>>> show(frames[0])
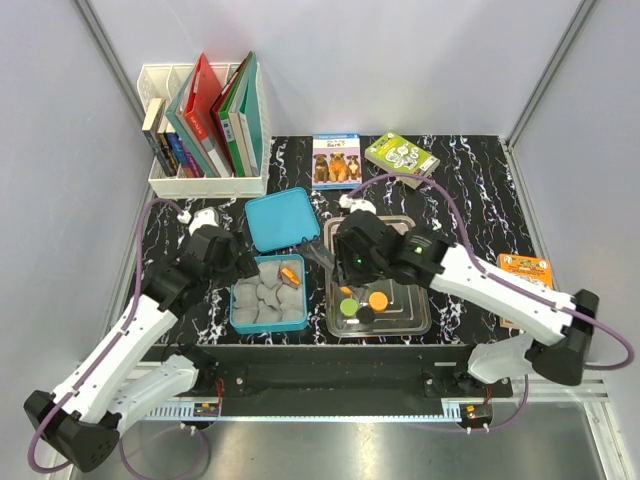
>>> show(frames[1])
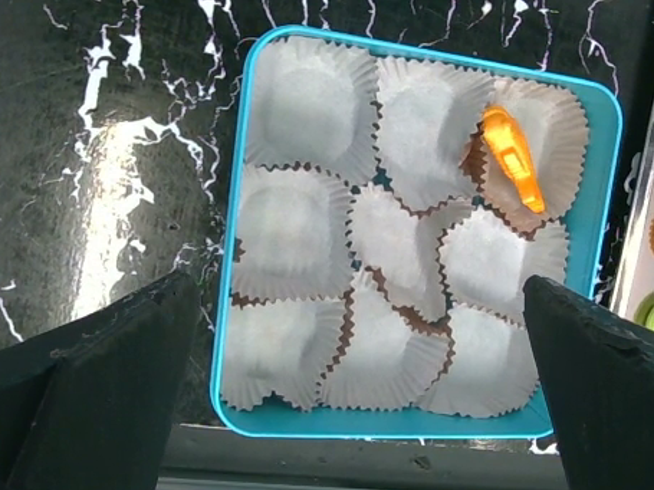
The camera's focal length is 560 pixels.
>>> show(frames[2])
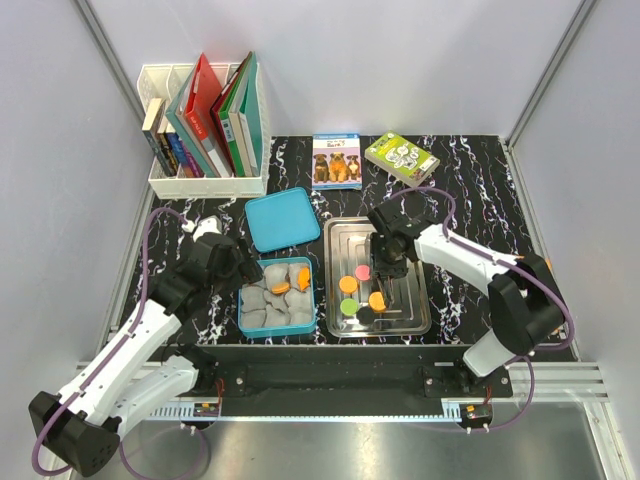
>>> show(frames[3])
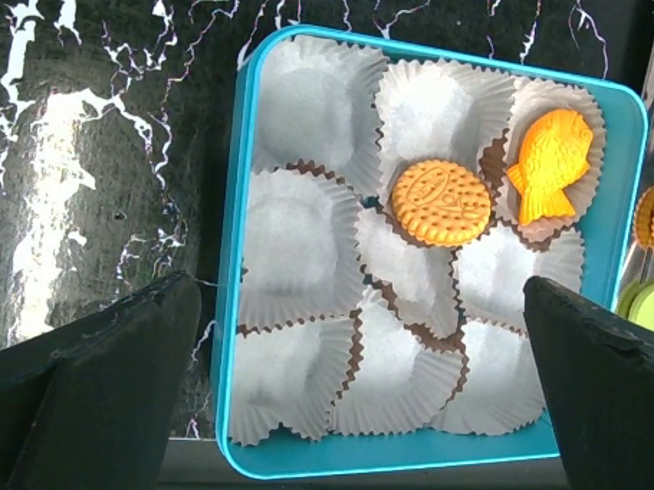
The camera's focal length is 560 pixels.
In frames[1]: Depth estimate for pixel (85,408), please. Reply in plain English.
Looks like 94 millimeters.
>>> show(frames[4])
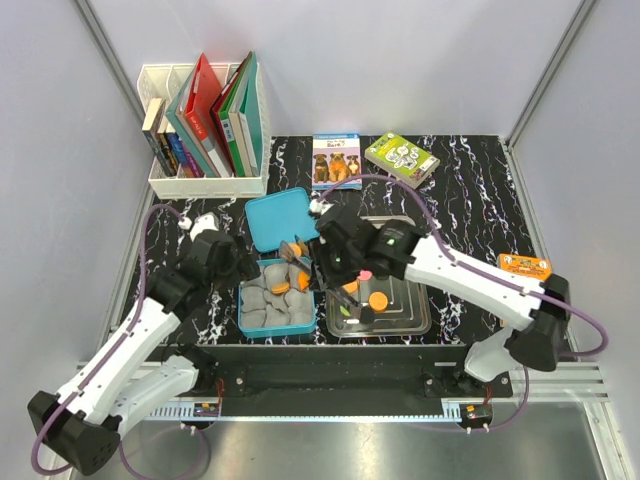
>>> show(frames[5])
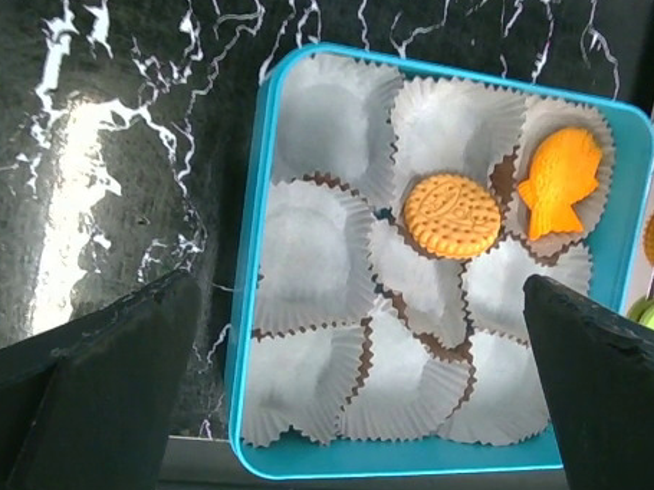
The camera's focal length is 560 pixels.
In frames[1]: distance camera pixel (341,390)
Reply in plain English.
Its depth is about 293 millimeters.
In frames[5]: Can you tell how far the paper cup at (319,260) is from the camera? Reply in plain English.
267 millimeters, roughly.
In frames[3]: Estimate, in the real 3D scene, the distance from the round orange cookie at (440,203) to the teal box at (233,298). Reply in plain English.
Looks like 106 millimeters.
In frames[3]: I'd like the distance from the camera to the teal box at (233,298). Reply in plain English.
It's 218 millimeters away.
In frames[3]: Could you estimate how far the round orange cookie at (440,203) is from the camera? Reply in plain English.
Depth: 260 millimeters.
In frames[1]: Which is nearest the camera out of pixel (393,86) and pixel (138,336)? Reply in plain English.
Pretty sure it's pixel (138,336).
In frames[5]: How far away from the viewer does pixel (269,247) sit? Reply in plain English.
The camera is 271 millimeters from pixel (269,247).
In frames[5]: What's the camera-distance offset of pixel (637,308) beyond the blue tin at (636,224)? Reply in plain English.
Depth difference is 76 millimeters.
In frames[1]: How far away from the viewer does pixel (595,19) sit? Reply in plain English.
Looks like 310 millimeters.
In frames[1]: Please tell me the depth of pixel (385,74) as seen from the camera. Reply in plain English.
274 millimeters or so.
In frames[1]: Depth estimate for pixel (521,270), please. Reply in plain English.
304 millimeters or so.
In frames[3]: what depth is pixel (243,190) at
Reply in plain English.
Roughly 210 millimeters from the viewpoint.
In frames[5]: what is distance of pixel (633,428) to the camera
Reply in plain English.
The depth is 90 millimeters.
